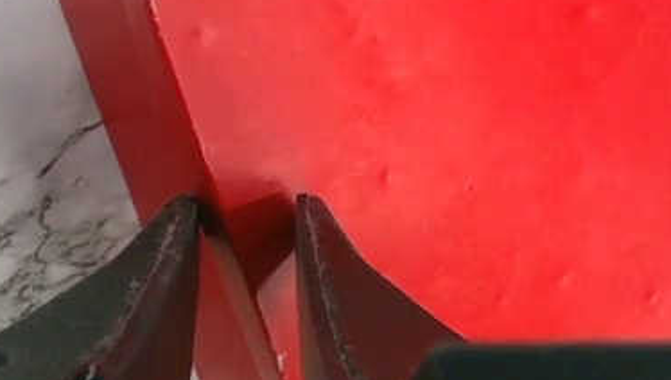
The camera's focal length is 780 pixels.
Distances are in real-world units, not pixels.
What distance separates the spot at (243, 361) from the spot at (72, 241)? ~2.2 inches
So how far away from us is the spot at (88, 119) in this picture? ~7.5 inches
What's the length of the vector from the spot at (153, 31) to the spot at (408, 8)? ~2.2 inches
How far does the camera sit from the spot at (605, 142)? ~7.8 inches
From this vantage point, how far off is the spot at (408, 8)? ~6.3 inches
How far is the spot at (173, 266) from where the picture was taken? ~4.3 inches
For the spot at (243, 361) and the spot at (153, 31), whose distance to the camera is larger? the spot at (243, 361)
